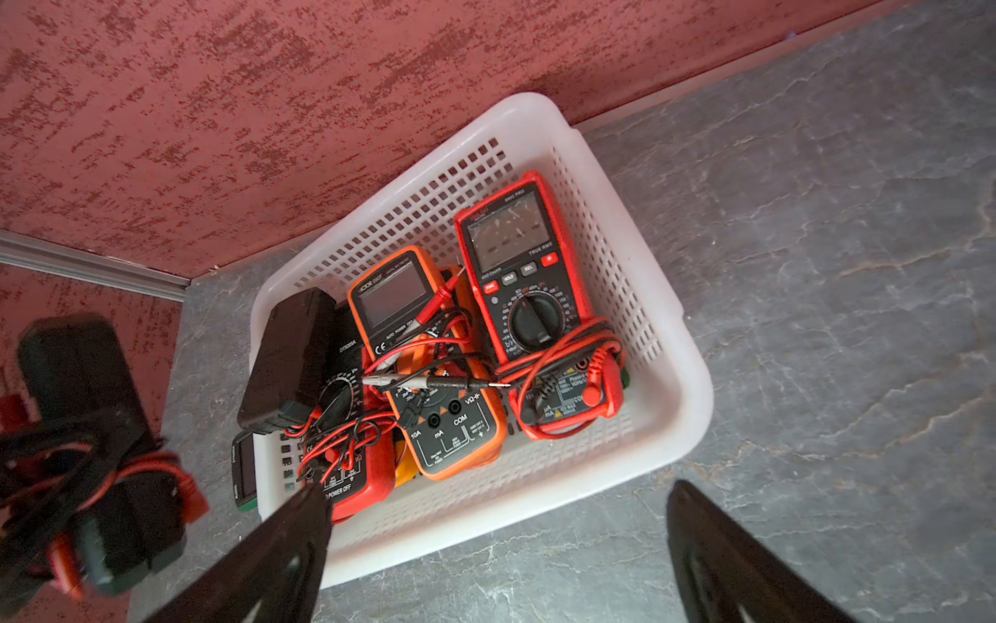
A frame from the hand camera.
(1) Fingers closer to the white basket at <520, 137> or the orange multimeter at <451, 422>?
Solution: the orange multimeter
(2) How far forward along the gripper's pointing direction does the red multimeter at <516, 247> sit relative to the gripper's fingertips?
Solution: 186 mm
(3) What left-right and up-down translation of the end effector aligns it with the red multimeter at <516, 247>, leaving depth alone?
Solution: right: 16 mm / up: 8 mm
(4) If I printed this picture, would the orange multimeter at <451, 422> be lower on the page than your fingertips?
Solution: no
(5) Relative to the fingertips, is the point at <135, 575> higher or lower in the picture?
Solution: lower
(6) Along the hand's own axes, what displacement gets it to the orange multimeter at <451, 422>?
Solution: left: 32 mm / down: 103 mm / forward: 136 mm
